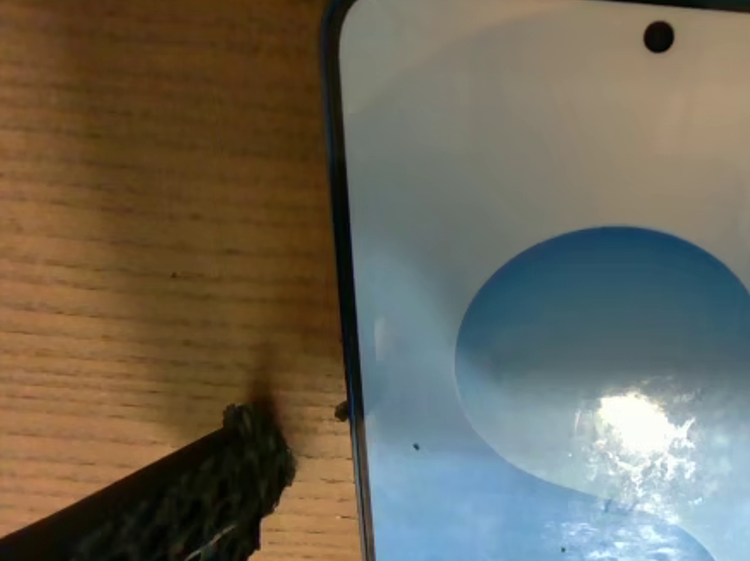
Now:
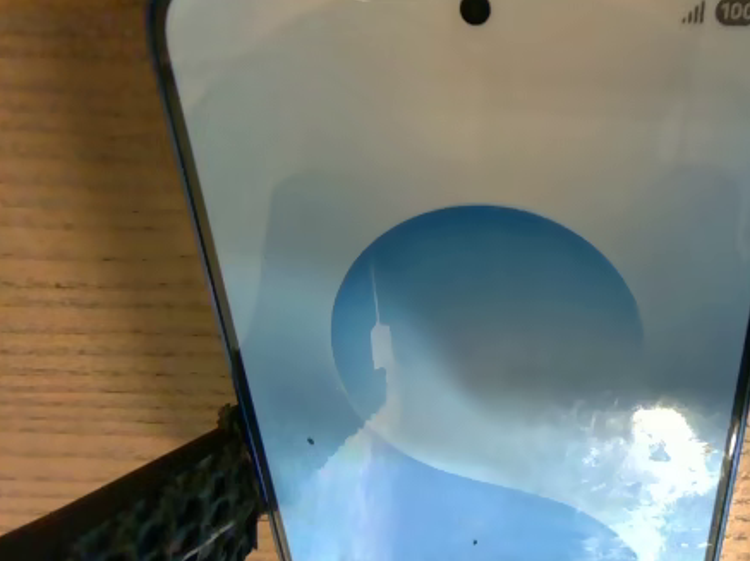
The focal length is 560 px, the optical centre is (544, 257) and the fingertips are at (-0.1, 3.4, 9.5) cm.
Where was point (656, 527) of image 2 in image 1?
[743, 541]
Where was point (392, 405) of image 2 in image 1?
[503, 414]
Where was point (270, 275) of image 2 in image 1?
[403, 278]
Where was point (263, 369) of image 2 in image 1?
[381, 370]
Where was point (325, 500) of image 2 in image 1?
[419, 502]
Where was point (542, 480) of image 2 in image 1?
[641, 493]
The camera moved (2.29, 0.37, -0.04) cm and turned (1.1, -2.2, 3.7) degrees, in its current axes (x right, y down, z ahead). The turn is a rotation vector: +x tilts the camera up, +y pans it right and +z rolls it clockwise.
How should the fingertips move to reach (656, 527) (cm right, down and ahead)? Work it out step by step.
Same point in image 1: (743, 541)
Lens distortion: small
Without the rotation = (743, 541) rotated by (-1.1, 2.2, -3.7) degrees = (789, 545)
Disparity in x = 789 − 656 = 133 px
Pixels from centre = 789 − 544 = 245 px
Depth = (focal length × move right − pixels from centre × move ahead) ÷ disparity = (560 × 2.29 − 245 × (-0.04)) ÷ 133 = (1282.4 − (-9.8)) ÷ 133 = 1292.2 ÷ 133 = 9.7 cm
Right of the camera = (x − centre x) × depth ÷ focal length = (656 − 544) × 9.7 ÷ 560 = 1.9 cm
Down from the camera = (y − centre y) × depth ÷ focal length = (527 − 257) × 9.7 ÷ 560 = 4.7 cm
Offset = (right, down, depth) − fingertips = (1.9, 4.7, 9.7) − (-0.1, 3.4, 9.5) = (2.0, 1.3, 0.2) cm
Is that point where the fingertips would close? maybe
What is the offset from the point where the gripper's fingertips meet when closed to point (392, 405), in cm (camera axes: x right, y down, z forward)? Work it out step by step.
Same point in image 1: (503, 414)
Lens distortion: small
Without the rotation = (503, 414) rotated by (-1.1, 2.2, -3.7) degrees = (535, 427)
Disparity in x = 535 − 392 = 143 px
Pixels from centre = 535 − 544 = -9 px
Depth = (focal length × move right − pixels from centre × move ahead) ÷ disparity = (560 × 2.29 − (-9) × (-0.04)) ÷ 143 = (1282.4 − 0.36) ÷ 143 = 1282.04 ÷ 143 = 9.0 cm
Right of the camera = (x − centre x) × depth ÷ focal length = (392 − 544) × 9.0 ÷ 560 = -2.4 cm
Down from the camera = (y − centre y) × depth ÷ focal length = (405 − 257) × 9.0 ÷ 560 = 2.4 cm
Offset = (right, down, depth) − fingertips = (-2.4, 2.4, 9.0) − (-0.1, 3.4, 9.5) = (-2.3, -1.0, -0.5) cm
Is that point where the fingertips would close? maybe
